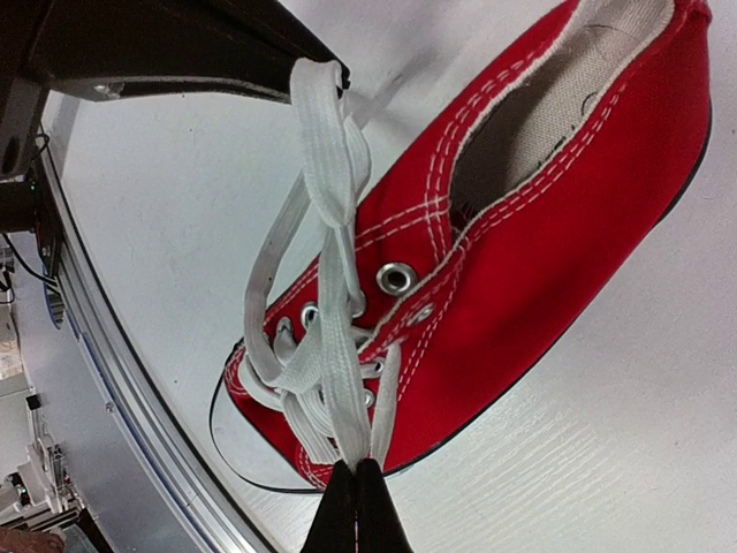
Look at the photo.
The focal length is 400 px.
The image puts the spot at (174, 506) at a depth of 28.5 cm.
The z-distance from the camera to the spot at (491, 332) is 10.5 cm.
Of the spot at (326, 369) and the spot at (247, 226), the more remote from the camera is the spot at (247, 226).
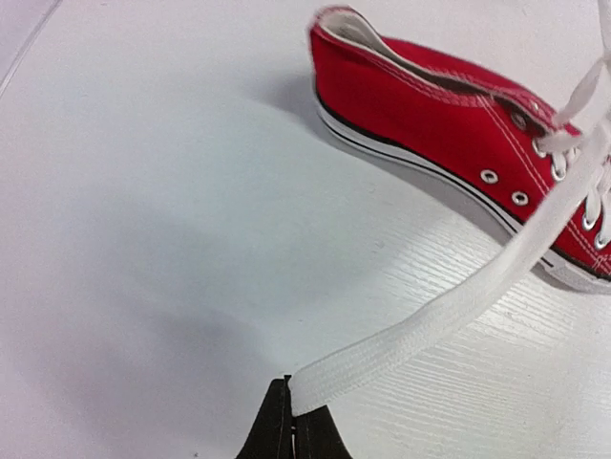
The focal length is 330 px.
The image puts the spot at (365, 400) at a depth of 16.0 cm.
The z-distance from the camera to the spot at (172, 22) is 21.8 cm.
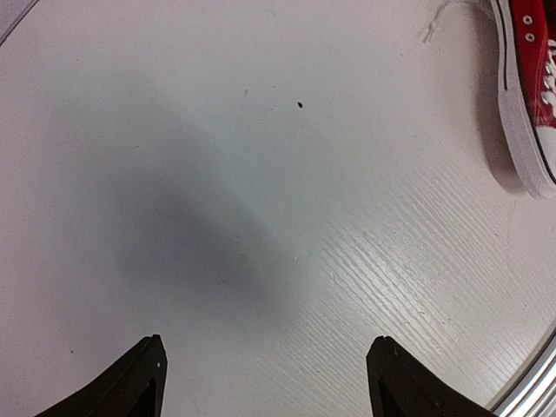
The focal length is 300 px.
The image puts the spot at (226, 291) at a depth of 20.7 cm.
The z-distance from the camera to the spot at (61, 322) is 21.3 cm.
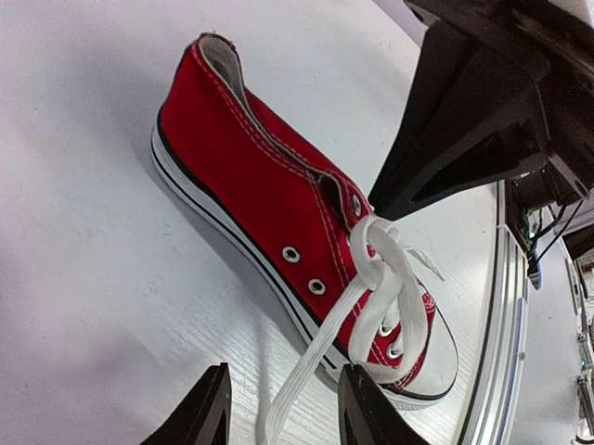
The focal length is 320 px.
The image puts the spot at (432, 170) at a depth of 10.5 cm.
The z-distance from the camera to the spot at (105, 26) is 17.6 cm.
